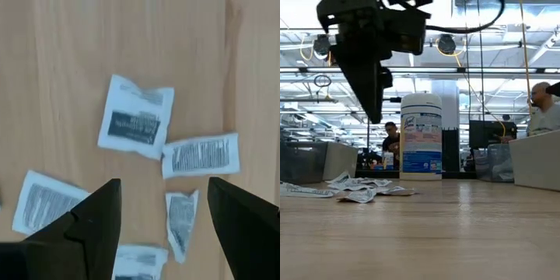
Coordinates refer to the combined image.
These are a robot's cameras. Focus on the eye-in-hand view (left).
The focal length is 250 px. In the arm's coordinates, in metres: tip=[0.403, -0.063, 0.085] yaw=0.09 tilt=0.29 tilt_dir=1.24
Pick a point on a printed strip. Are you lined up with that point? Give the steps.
Printed strip: at (200, 155)
Where the gripper would land: (140, 157)
Offset right in the picture ≈ 0.048 m
Offset up in the picture ≈ 0.001 m
Picture right, in the arm's axes = (cos(yaw), sin(yaw)) = (cos(0.09), sin(0.09)) = (0.996, 0.090)
Picture up, in the arm's axes = (-sin(yaw), cos(yaw)) = (-0.090, 0.996)
Move = offset right × picture right + offset up × picture up = 0.048 × (0.996, 0.090) + 0.001 × (-0.090, 0.996) = (0.048, 0.005) m
New position = tip + move = (0.403, -0.063) + (0.048, 0.005) = (0.451, -0.058) m
Distance to move = √(0.048² + 0.005²) = 0.048 m
Lined up (within 0.02 m)? 0.048 ≥ 0.02, so no
